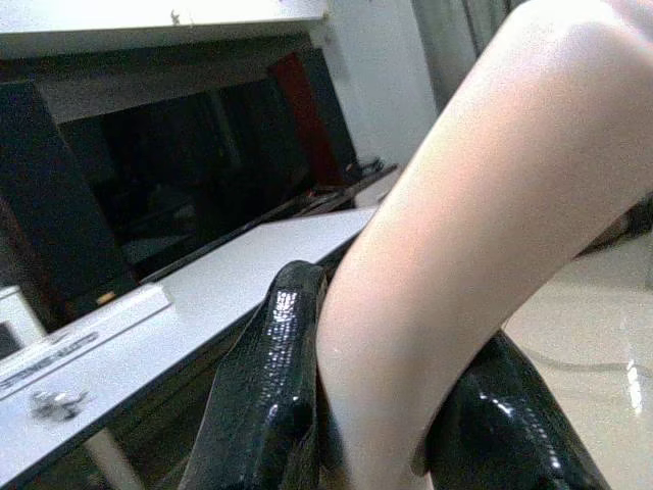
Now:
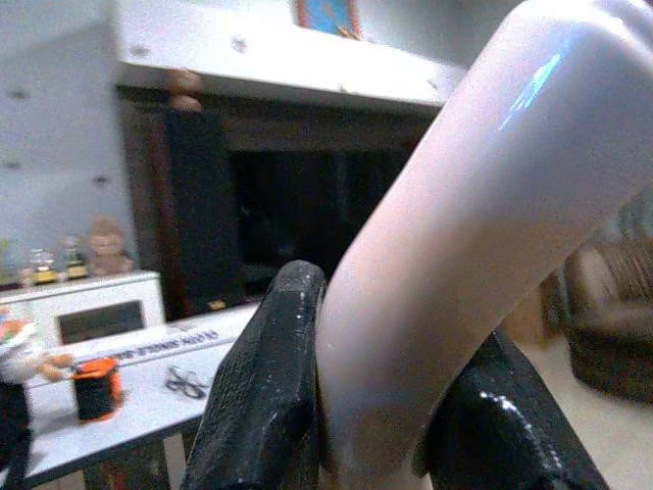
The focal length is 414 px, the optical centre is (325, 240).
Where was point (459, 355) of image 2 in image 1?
on the gripper
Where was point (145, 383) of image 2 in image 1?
[9, 420]
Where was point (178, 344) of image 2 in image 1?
[51, 361]
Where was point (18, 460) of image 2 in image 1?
out of view
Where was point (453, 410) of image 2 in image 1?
on the gripper
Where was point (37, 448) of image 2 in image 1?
out of view
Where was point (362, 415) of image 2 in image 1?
moved
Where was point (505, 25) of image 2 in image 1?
on the gripper
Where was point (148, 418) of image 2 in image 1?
[8, 462]
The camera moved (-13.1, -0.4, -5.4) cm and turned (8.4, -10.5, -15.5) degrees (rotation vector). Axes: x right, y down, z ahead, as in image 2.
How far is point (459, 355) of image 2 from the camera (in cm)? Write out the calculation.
Same point in image 1: it moves with the camera, so can't triangulate
Depth by eye ≈ 5.9 cm
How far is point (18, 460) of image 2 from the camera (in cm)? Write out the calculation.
Same point in image 1: out of view, so can't triangulate
Depth by eye ≈ 55.1 cm
